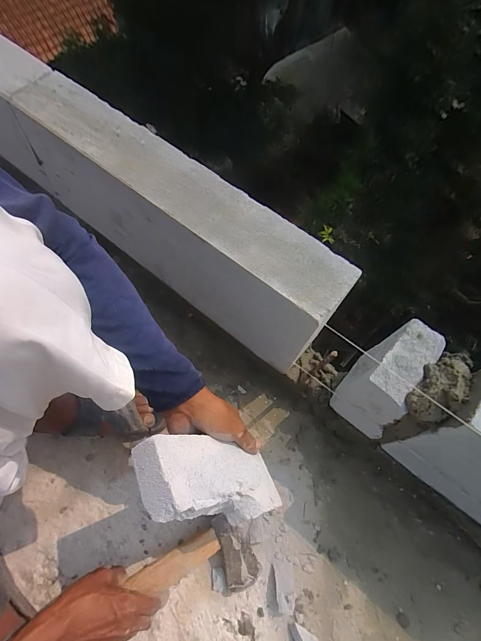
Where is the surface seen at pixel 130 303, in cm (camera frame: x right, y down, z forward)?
(-12.3, -1.6, 34.8)

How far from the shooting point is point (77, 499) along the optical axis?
1.531 feet

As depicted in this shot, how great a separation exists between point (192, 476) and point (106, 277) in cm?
22.7

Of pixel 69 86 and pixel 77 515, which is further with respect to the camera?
pixel 69 86

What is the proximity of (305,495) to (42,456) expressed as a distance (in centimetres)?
45.3

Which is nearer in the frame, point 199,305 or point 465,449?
point 465,449

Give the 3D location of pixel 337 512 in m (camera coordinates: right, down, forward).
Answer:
(0.156, 0.315, 0.489)

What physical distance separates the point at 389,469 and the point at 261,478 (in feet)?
0.884

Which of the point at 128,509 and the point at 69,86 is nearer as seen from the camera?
the point at 128,509

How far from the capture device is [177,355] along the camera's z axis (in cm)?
35.9

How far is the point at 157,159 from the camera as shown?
0.491 meters

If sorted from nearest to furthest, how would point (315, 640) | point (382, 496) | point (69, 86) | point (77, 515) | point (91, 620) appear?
point (91, 620) → point (315, 640) → point (77, 515) → point (382, 496) → point (69, 86)

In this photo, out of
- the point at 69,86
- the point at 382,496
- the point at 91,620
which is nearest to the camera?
the point at 91,620

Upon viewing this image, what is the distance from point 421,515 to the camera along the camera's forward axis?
501mm

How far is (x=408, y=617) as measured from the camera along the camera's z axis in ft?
1.418

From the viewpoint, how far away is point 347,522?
48.4cm

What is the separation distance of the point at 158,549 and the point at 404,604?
382 millimetres

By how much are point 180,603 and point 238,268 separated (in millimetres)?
491

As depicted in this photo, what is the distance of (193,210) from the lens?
1.480 feet

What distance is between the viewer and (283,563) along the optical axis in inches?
17.49

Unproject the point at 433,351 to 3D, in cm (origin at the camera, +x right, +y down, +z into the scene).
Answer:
(24.0, 4.3, 41.6)

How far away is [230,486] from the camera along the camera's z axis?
31.0 centimetres

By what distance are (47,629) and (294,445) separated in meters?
0.407
